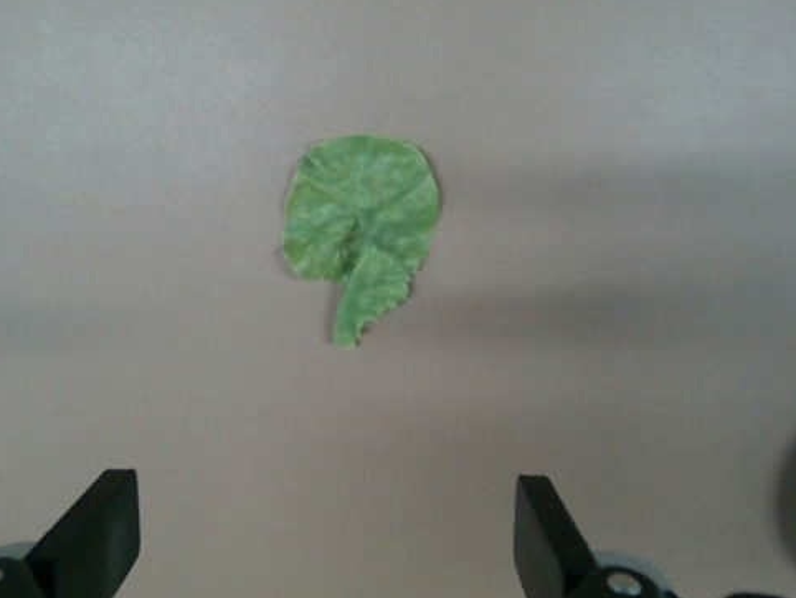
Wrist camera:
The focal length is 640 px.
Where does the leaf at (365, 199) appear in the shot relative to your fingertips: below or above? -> above
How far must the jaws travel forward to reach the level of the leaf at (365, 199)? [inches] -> 11.2
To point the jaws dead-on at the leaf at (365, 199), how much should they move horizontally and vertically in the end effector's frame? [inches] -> right by 0.3, up by 3.3
